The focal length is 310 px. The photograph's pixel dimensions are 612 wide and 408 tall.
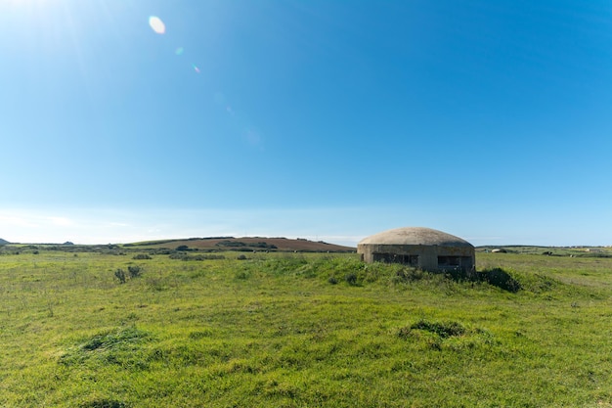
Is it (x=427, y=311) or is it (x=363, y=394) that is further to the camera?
(x=427, y=311)

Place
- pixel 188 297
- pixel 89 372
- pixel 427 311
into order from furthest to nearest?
pixel 188 297 → pixel 427 311 → pixel 89 372

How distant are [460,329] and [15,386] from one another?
11840mm

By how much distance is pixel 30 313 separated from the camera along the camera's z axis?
13.3 metres

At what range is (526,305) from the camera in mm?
14633

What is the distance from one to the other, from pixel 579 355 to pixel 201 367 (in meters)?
10.1

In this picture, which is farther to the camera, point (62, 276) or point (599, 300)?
point (62, 276)

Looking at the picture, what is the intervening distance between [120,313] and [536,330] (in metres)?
15.8

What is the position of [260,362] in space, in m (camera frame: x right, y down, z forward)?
(-1.16, 4.04, 7.86)

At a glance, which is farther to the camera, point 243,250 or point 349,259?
point 243,250

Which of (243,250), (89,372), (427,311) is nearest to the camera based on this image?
(89,372)

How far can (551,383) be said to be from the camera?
6891 millimetres

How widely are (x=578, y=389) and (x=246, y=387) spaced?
23.4 feet

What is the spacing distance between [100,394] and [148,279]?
16742mm

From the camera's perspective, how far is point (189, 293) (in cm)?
1745

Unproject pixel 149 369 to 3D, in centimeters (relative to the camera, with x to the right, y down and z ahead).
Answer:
(-385, 406, 756)

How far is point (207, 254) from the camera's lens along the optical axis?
170ft

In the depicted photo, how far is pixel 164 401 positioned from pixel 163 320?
20.1 ft

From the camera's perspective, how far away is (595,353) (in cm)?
854

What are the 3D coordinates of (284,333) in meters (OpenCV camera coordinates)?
(-0.71, 4.19, 10.01)

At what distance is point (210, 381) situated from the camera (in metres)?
6.97

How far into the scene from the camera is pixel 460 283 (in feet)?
59.3

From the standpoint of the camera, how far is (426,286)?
17.8 m
